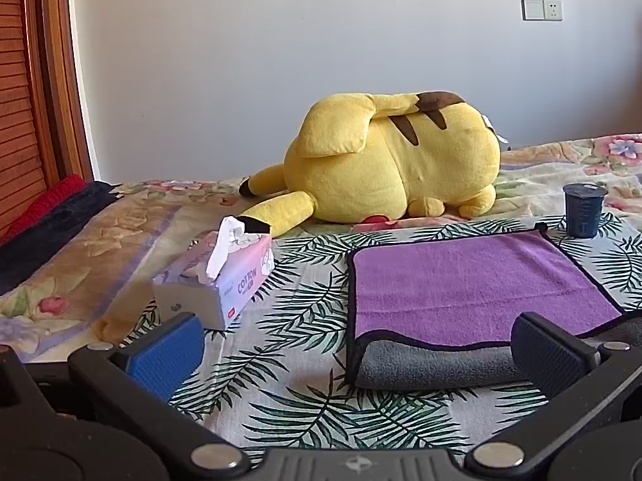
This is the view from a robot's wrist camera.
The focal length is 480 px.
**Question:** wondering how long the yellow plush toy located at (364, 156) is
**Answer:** 45.2 cm

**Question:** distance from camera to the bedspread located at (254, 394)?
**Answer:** 36.2 cm

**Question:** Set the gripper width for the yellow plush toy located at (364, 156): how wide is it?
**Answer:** 21.0 cm

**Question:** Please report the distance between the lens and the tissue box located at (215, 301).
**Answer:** 46.4 cm

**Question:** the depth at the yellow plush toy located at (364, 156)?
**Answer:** 78.4 cm

